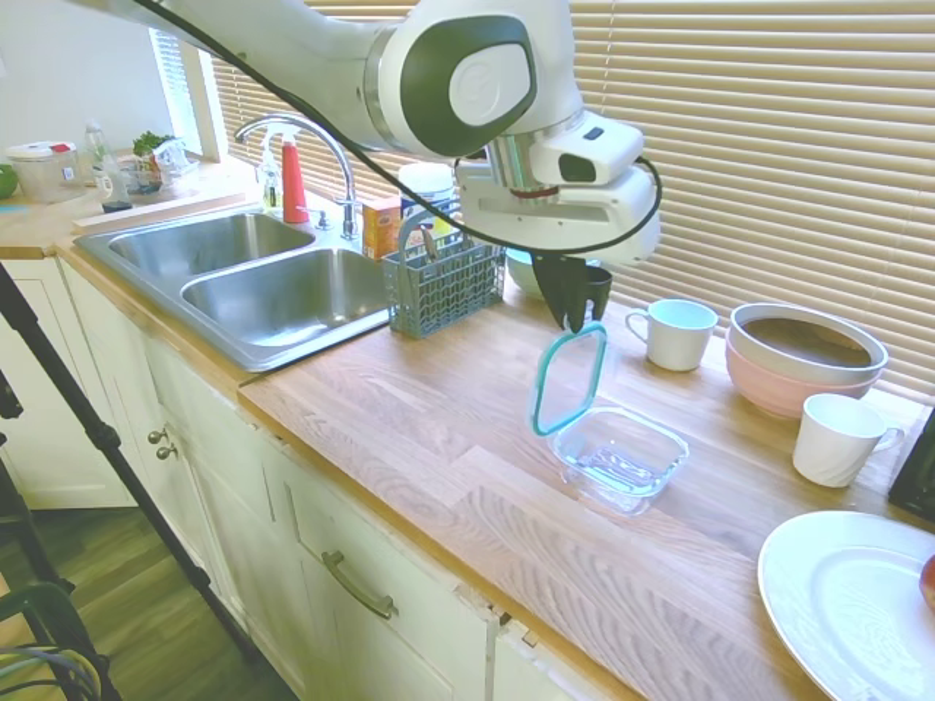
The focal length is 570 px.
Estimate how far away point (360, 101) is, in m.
0.406
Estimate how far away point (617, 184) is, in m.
0.440
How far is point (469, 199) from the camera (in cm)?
55.8
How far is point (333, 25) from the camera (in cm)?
42.9
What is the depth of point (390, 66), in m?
0.367
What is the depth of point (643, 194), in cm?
45.1
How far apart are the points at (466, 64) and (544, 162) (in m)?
0.114
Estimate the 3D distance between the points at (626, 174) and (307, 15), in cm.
26.5
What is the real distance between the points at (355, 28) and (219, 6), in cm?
9.8
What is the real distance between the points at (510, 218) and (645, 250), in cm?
13.4
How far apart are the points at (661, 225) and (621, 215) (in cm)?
4.3
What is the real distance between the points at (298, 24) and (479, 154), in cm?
18.8
